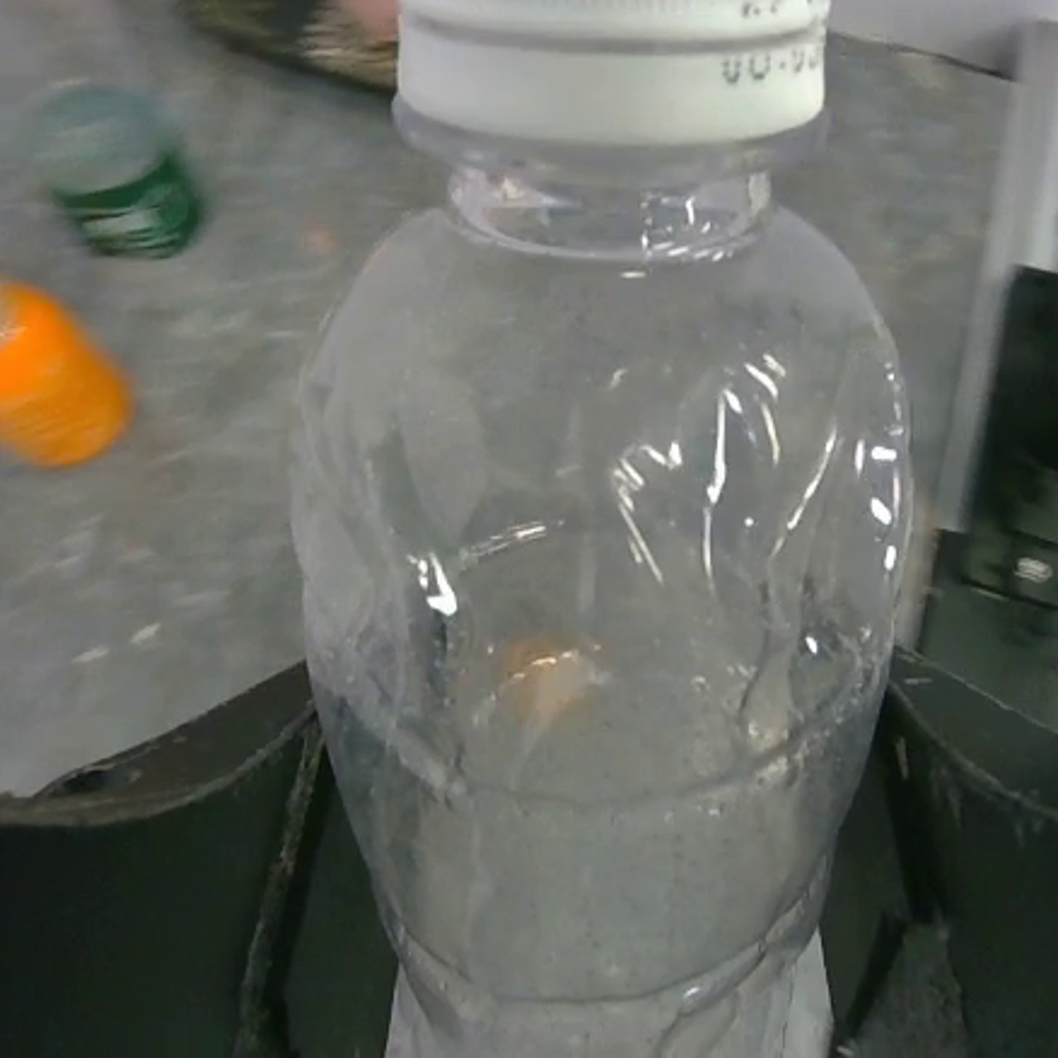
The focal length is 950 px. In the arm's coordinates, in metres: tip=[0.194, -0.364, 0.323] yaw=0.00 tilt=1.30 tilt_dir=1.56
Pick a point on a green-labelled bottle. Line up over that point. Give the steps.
Green-labelled bottle: at (119, 165)
Going straight down, the gripper lands at: (617, 599)
Error right in the picture ≈ -0.209 m
Error up in the picture ≈ 0.244 m
Picture right, in the arm's axes = (cos(yaw), sin(yaw)) = (cos(0.00), sin(0.00)) = (1.000, 0.000)
Picture up, in the arm's axes = (-sin(yaw), cos(yaw)) = (0.000, 1.000)
Move = error right * picture right + error up * picture up = -0.209 * (1.000, 0.000) + 0.244 * (0.000, 1.000) = (-0.209, 0.244) m
New position = tip + move = (0.194, -0.364) + (-0.209, 0.244) = (-0.015, -0.120) m
Length of the move = sqrt((-0.209)^2 + 0.244^2) = 0.321 m
Lined up to begin with (within 0.02 m)? 0.321 >= 0.02, so no
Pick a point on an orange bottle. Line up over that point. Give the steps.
Orange bottle: at (22, 370)
Going straight down, the gripper lands at: (617, 599)
Error right in the picture ≈ -0.250 m
Error up in the picture ≈ 0.164 m
Picture right, in the arm's axes = (cos(yaw), sin(yaw)) = (cos(0.00), sin(0.00)) = (1.000, 0.000)
Picture up, in the arm's axes = (-sin(yaw), cos(yaw)) = (0.000, 1.000)
Move = error right * picture right + error up * picture up = -0.250 * (1.000, 0.000) + 0.164 * (0.000, 1.000) = (-0.250, 0.164) m
New position = tip + move = (0.194, -0.364) + (-0.250, 0.164) = (-0.056, -0.200) m
Length of the move = sqrt((-0.250)^2 + 0.164^2) = 0.299 m
Lined up to begin with (within 0.02 m)? 0.299 >= 0.02, so no
